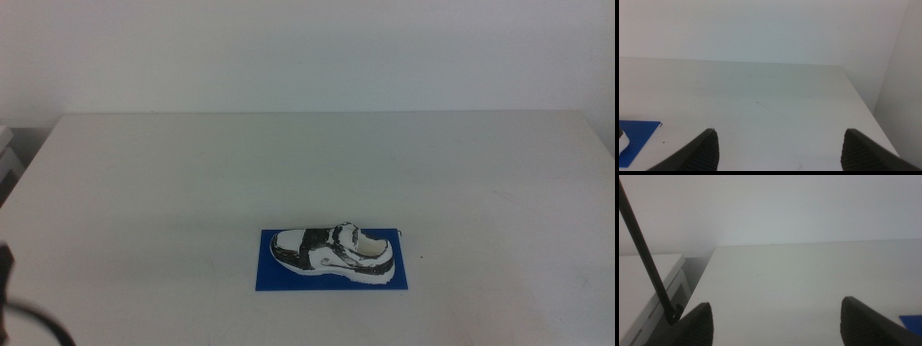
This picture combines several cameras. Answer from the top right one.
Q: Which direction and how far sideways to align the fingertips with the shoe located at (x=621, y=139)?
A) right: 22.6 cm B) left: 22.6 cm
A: B) left: 22.6 cm
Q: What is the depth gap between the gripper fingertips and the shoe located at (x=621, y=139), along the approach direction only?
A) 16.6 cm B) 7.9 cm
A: A) 16.6 cm
